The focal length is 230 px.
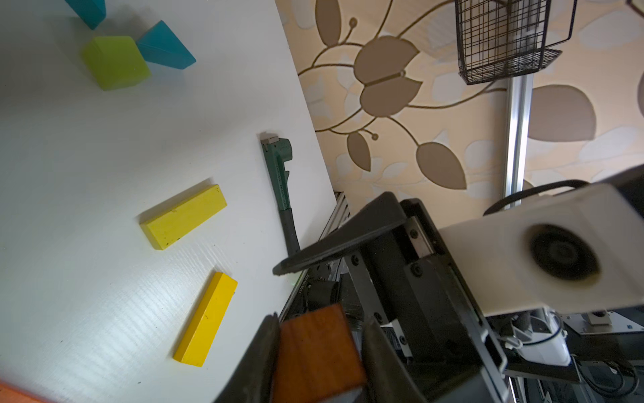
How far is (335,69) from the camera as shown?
52.6cm

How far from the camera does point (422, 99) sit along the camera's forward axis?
0.50 meters

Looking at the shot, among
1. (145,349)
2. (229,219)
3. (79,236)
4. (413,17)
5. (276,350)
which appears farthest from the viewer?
(413,17)

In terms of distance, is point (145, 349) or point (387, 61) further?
point (387, 61)

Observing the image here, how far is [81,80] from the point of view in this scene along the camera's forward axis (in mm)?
185

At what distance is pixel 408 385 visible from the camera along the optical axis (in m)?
0.06

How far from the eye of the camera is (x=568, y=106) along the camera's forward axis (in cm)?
41.5

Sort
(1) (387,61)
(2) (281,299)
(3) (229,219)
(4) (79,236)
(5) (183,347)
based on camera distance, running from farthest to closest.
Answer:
(1) (387,61), (2) (281,299), (3) (229,219), (5) (183,347), (4) (79,236)

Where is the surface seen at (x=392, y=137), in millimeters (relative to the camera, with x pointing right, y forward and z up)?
(177, 559, 148)

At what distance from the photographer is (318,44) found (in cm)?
51.2

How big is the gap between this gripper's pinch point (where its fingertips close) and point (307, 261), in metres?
0.04

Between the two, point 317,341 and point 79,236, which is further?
point 79,236

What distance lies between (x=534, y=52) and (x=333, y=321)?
512 mm

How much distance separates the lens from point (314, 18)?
49.0 centimetres

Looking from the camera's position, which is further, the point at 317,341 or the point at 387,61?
the point at 387,61

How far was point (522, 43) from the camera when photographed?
1.214 ft

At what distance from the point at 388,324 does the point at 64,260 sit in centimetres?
24.2

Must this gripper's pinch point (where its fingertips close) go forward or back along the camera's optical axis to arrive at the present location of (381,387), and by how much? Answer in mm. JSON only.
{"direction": "back", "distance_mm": 33}

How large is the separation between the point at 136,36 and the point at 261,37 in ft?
0.72

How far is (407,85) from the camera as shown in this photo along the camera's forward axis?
494 mm

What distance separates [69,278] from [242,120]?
9.74 inches

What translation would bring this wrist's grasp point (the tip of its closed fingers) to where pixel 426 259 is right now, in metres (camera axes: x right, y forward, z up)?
(0.058, 0.029, 0.020)

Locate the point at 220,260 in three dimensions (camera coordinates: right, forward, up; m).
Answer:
(-0.130, 0.290, -0.072)

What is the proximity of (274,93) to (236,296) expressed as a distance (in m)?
0.32

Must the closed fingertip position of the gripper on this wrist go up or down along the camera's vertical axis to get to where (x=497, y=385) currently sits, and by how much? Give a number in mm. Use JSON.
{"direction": "down", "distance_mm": 28}

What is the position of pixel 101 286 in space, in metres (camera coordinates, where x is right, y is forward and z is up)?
(-0.184, 0.188, -0.067)

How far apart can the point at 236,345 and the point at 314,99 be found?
0.52 meters
